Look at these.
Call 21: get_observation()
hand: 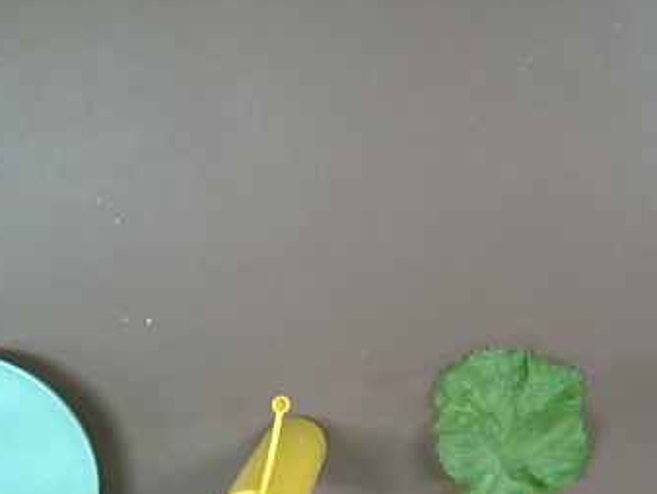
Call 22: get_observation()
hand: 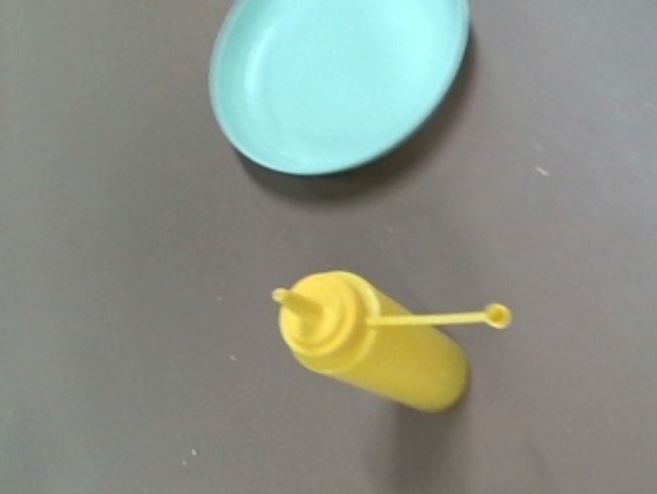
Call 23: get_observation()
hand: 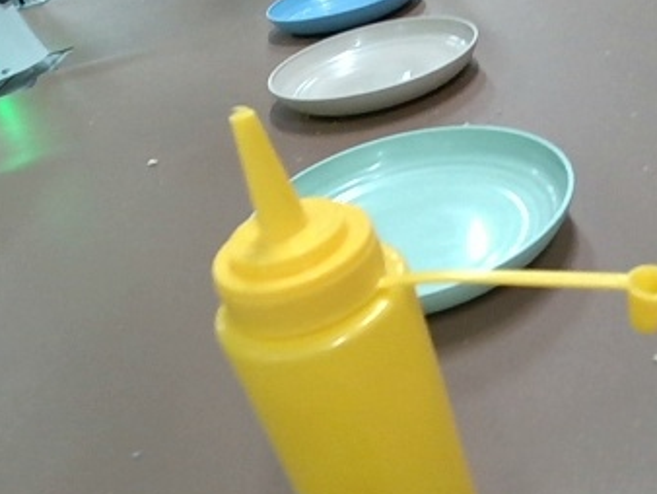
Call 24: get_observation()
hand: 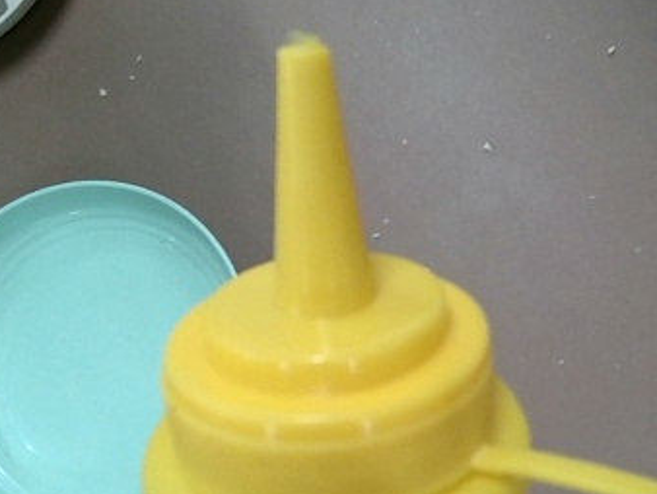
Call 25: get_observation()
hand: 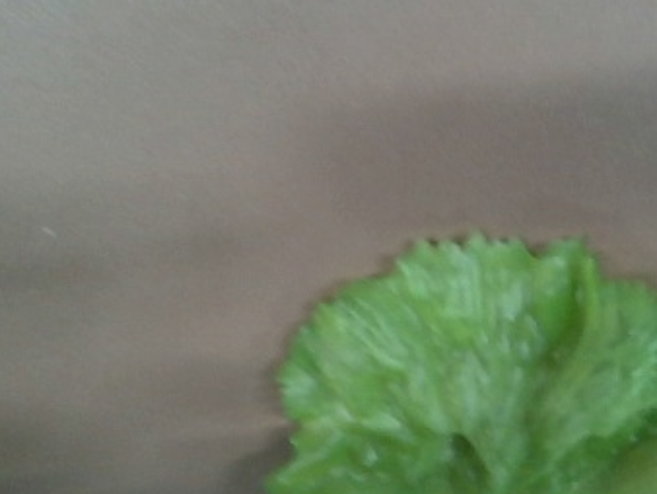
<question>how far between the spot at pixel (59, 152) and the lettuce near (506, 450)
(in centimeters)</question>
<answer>12 centimetres</answer>
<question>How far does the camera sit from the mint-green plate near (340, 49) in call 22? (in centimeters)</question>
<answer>57 centimetres</answer>
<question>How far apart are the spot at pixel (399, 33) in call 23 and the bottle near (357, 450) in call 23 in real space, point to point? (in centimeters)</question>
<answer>64 centimetres</answer>
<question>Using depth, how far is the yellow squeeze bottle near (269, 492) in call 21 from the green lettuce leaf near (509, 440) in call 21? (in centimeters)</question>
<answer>19 centimetres</answer>
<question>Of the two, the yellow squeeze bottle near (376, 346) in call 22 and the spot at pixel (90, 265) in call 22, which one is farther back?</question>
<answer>the spot at pixel (90, 265) in call 22</answer>
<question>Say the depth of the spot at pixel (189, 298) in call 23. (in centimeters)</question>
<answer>47 centimetres</answer>
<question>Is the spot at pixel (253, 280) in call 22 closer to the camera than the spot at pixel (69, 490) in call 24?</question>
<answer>nope</answer>
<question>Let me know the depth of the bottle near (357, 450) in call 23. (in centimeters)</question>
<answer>18 centimetres</answer>
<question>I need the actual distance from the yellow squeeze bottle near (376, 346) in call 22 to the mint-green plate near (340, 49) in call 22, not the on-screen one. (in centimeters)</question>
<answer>30 centimetres</answer>
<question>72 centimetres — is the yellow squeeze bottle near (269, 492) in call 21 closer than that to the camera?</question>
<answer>yep</answer>
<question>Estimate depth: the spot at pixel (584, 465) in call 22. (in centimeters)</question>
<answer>40 centimetres</answer>
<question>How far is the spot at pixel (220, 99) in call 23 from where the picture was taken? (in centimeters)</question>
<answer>79 centimetres</answer>
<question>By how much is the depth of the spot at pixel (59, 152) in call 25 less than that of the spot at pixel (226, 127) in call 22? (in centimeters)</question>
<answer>39 centimetres</answer>
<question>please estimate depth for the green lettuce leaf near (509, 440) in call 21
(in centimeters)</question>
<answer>54 centimetres</answer>
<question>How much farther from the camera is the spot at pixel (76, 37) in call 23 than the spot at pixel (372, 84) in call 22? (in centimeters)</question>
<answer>74 centimetres</answer>
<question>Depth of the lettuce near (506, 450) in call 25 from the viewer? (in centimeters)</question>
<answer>18 centimetres</answer>
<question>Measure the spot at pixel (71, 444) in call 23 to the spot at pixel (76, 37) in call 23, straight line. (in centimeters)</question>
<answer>104 centimetres</answer>
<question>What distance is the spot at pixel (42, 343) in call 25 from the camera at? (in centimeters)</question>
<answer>19 centimetres</answer>
